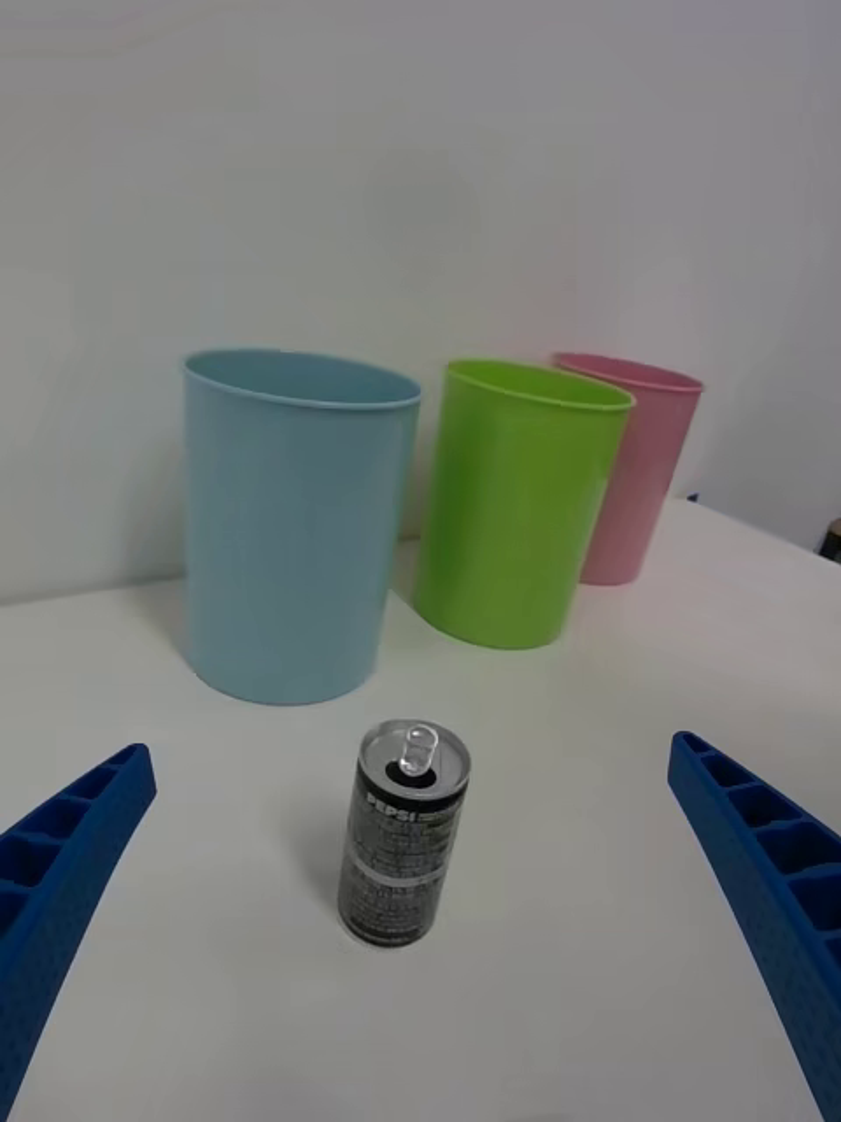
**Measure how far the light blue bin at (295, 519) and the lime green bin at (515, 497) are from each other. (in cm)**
19.5 centimetres

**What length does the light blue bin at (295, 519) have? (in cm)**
26.4 centimetres

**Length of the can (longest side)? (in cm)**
11.4 centimetres

